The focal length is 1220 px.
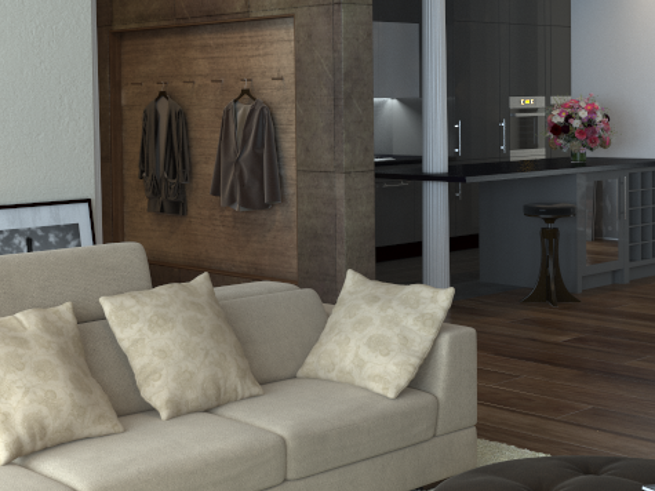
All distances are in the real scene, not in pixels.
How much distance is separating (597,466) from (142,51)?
5811mm

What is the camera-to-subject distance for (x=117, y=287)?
4360mm

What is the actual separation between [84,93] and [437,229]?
11.1ft

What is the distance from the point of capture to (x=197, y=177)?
8439 millimetres

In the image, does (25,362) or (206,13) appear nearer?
(25,362)

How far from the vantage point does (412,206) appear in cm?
1124

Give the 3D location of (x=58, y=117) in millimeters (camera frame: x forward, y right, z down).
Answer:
(5863, -1309, -619)

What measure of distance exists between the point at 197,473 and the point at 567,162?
6639 millimetres

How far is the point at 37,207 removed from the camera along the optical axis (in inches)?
228

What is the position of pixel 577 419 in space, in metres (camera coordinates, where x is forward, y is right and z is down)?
(5.67, 1.12, 0.78)

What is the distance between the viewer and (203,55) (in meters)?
8.29

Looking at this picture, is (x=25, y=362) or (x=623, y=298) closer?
(x=25, y=362)

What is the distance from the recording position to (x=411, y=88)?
38.5ft

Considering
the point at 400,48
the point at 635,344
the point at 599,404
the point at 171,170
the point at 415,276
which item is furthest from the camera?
the point at 400,48

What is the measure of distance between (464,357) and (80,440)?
59.9 inches

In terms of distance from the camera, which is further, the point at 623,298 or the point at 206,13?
the point at 623,298

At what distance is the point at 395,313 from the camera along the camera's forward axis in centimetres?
464

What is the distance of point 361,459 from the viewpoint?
170 inches

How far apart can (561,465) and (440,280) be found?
4941 mm

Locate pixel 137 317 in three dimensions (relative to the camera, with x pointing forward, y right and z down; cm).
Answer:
(422, -66, 25)

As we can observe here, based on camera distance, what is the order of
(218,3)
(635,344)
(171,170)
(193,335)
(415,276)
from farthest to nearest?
1. (415,276)
2. (171,170)
3. (218,3)
4. (635,344)
5. (193,335)

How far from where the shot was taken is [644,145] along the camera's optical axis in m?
10.2

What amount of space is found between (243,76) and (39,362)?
4.44 meters
